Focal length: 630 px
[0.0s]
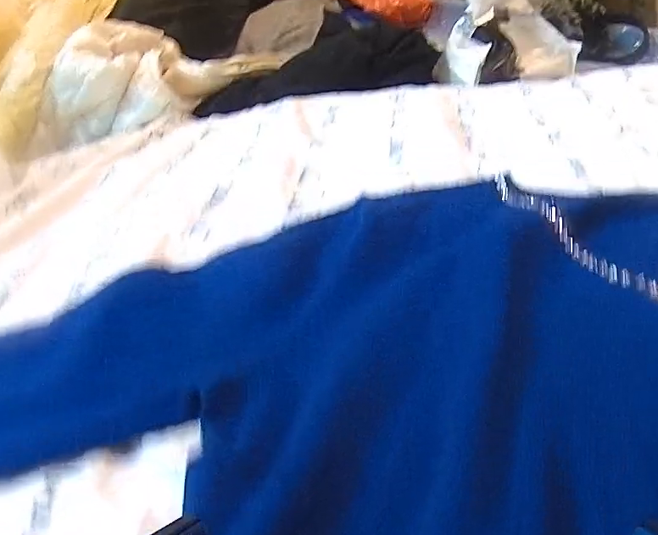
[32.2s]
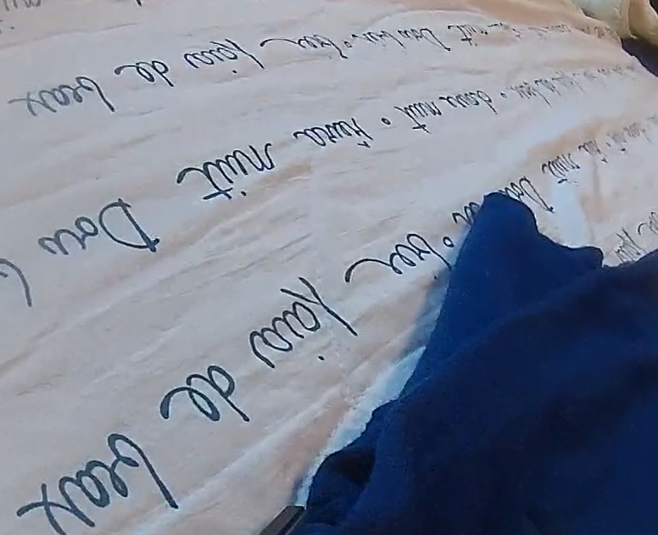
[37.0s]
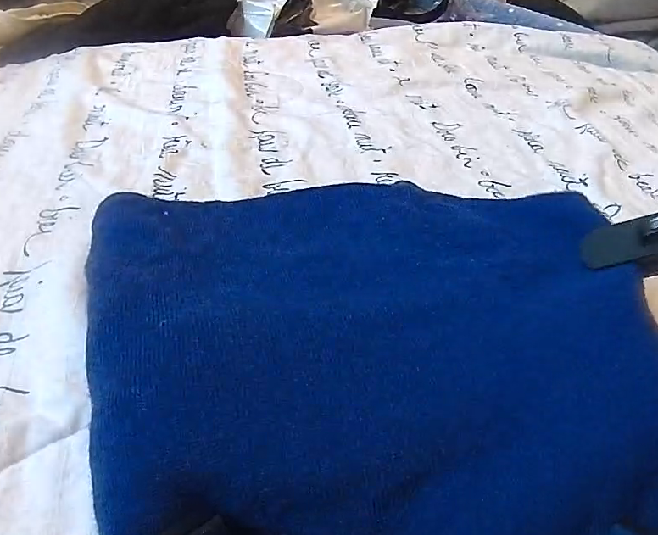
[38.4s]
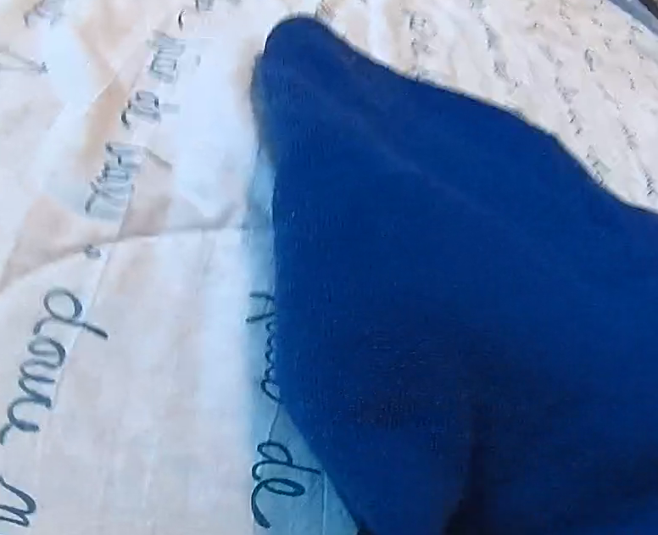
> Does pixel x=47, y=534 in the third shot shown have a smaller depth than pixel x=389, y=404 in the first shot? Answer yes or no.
Yes.
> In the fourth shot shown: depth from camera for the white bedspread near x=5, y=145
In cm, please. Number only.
19.4
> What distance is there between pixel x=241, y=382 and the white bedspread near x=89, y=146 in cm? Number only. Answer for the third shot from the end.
10.6
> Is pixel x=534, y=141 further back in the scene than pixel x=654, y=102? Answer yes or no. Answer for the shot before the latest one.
No.
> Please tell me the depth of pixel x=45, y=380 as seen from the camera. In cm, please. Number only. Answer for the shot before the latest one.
22.6
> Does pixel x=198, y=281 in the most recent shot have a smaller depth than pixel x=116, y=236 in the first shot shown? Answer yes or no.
Yes.
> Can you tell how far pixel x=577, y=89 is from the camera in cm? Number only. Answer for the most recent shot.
47.3
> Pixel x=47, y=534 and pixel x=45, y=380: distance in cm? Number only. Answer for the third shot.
7.1
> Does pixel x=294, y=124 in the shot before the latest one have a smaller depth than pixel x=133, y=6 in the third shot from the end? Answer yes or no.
No.
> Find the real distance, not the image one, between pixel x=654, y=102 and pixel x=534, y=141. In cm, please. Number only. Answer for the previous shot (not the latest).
27.0
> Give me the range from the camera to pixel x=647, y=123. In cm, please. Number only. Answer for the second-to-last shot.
55.5
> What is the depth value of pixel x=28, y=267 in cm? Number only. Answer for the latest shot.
17.1
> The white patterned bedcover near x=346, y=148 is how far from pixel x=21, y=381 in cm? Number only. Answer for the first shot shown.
31.9
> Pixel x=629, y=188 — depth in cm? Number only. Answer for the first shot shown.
38.7
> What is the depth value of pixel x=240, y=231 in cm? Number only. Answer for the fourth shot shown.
21.4
